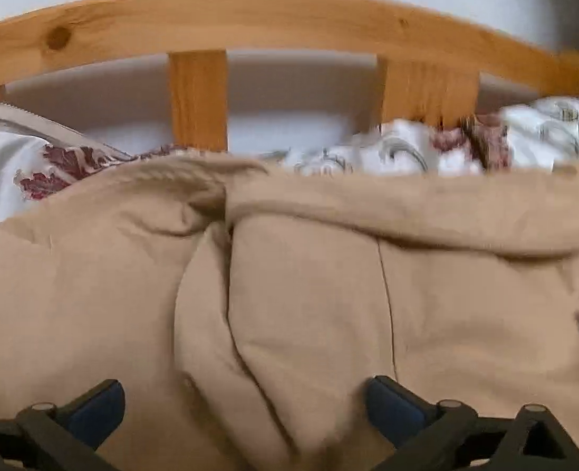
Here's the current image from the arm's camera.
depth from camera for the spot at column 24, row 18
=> roughly 8.8 inches
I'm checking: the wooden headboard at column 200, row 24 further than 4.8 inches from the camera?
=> yes
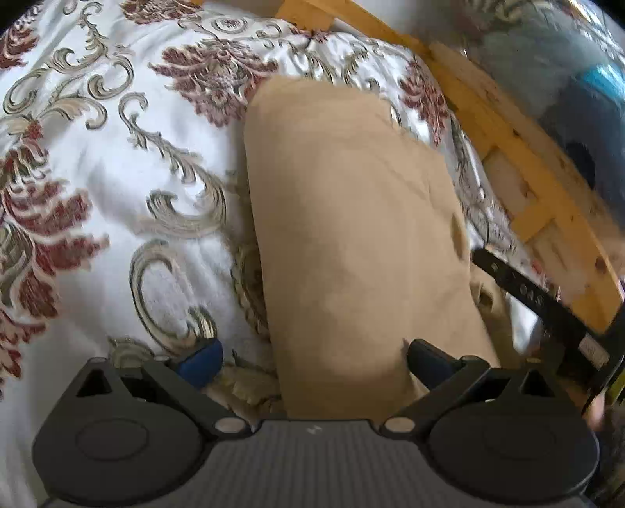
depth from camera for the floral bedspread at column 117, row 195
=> roughly 6.0 inches
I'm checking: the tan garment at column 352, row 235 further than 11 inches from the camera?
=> no
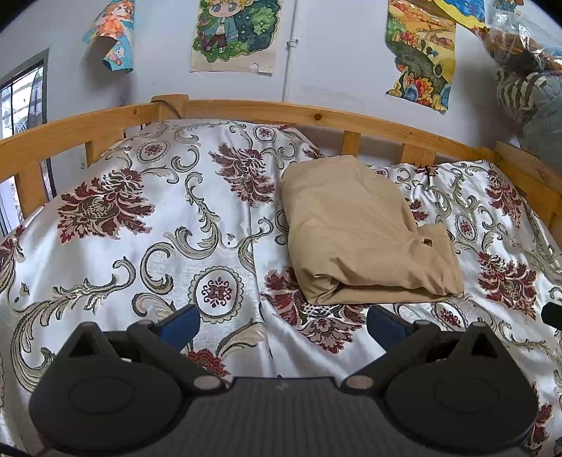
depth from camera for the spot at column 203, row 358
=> roughly 8.6 inches
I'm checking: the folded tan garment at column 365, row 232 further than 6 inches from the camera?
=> yes
